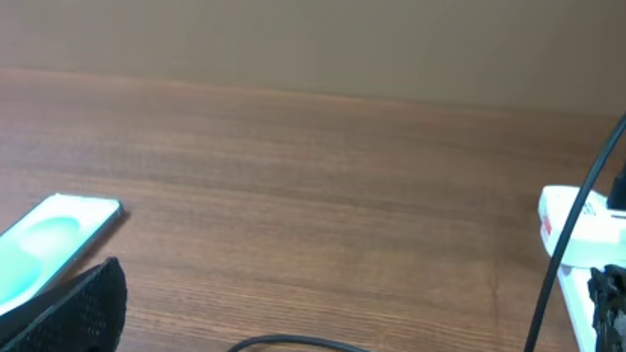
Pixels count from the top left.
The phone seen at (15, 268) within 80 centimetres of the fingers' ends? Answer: yes
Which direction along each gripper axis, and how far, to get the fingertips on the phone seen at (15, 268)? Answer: 23.8 centimetres to the left; 16.5 centimetres down; 18.4 centimetres forward
